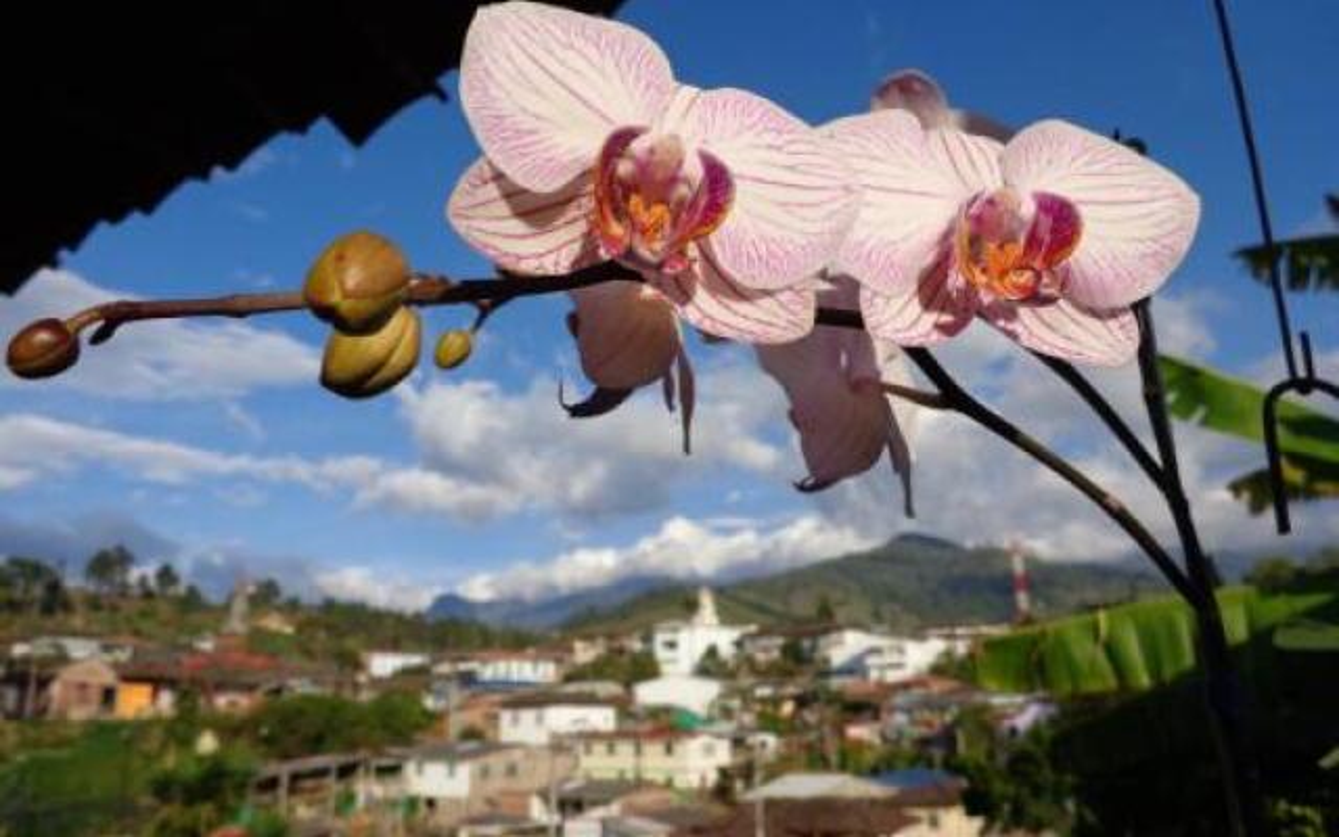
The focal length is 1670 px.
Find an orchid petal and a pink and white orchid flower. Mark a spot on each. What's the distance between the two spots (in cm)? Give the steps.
Orchid petal: pixel (768, 187), depth ≈ 40.6 cm
Pink and white orchid flower: pixel (1011, 235), depth ≈ 40.7 cm
Gap across the image ≈ 6.0 cm
Depth gap = 40.7 − 40.6 = 0.1 cm
Total distance = √(gap across the image² + depth gap²) = √(6.0² + 0.1²) = 6.0 cm
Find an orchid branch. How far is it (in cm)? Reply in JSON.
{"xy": [1053, 465], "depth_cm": 40.8}
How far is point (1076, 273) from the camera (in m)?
0.407
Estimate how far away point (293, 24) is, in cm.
44.2
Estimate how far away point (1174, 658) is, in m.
0.553
